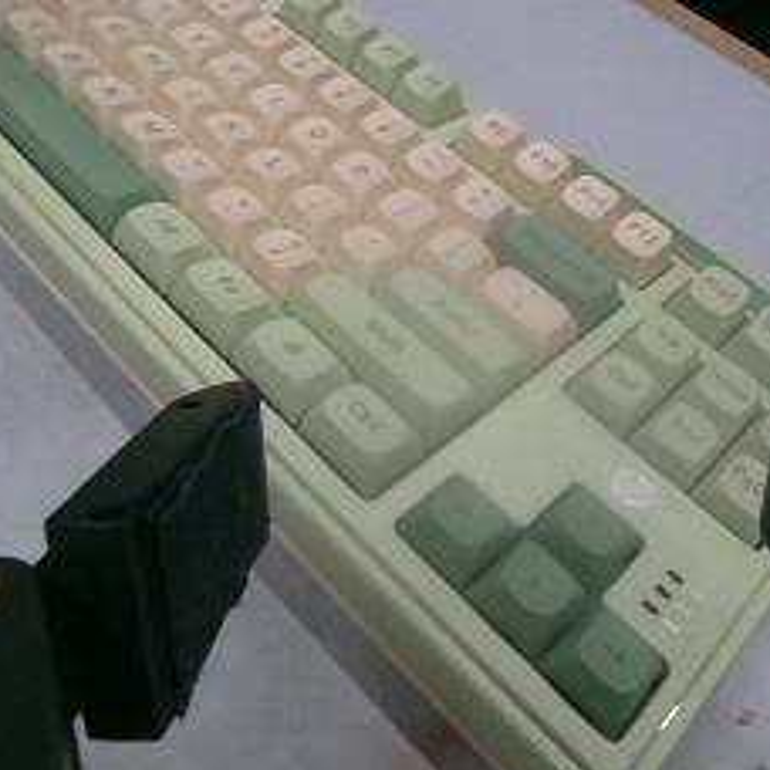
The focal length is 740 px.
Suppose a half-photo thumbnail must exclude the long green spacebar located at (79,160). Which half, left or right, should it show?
right
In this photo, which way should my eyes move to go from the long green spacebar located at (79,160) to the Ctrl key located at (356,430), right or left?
right
